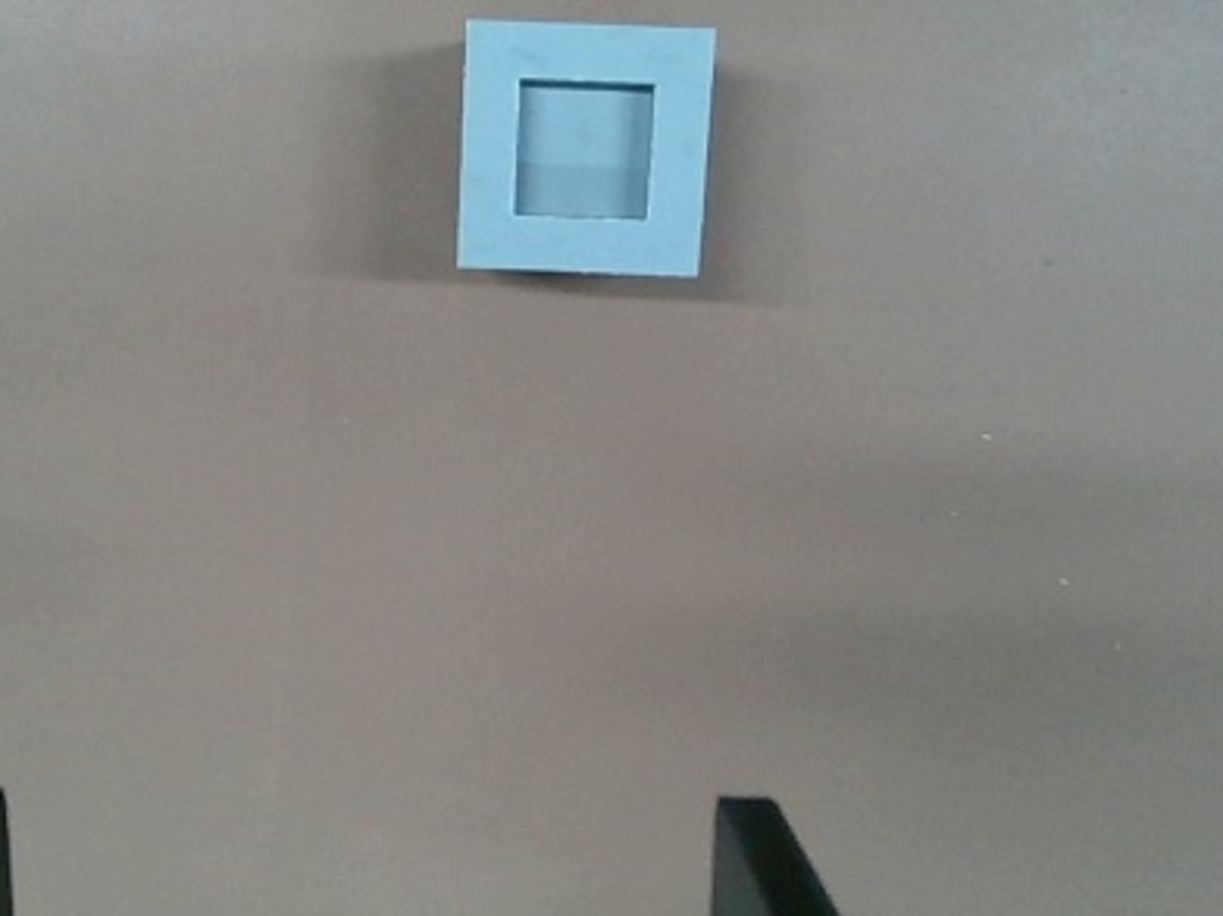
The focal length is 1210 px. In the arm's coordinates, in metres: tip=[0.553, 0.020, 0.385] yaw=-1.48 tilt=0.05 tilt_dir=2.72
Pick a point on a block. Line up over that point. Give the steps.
Block: at (586, 114)
Where the gripper would land: (462, 349)
Gap right in the image ~ 0.050 m
Gap up in the image ~ 0.099 m
Image right, in the arm's axes = (cos(yaw), sin(yaw)) = (cos(-1.48), sin(-1.48)) = (0.091, -0.996)
Image up, in the arm's axes = (-sin(yaw), cos(yaw)) = (0.996, 0.091)
Move = gap right * image right + gap up * image up = 0.050 * (0.091, -0.996) + 0.099 * (0.996, 0.091) = (0.103, -0.041) m
New position = tip + move = (0.553, 0.020) + (0.103, -0.041) = (0.656, -0.021) m
Distance to move = sqrt(0.103**2 + (-0.041)**2) = 0.111 m
Already lined up (within 0.02 m)? 0.111 >= 0.02, so no
